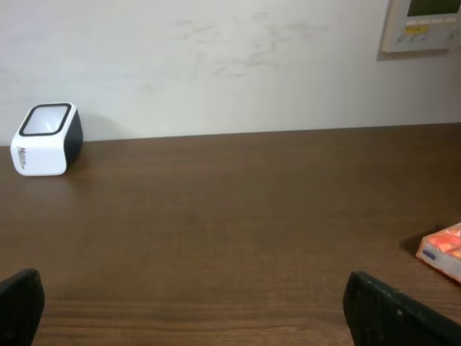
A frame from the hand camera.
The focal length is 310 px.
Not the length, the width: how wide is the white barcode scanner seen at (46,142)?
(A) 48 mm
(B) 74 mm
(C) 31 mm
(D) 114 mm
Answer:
D
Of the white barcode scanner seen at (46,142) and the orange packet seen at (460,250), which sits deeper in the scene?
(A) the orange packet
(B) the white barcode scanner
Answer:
B
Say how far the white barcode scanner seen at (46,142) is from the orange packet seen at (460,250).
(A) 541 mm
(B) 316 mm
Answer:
A
